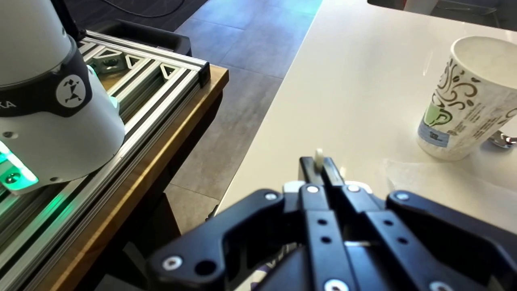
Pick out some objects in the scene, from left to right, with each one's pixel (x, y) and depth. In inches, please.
- white paper cup: [475, 95], 10.4 in
- metal spoon: [499, 138], 13.8 in

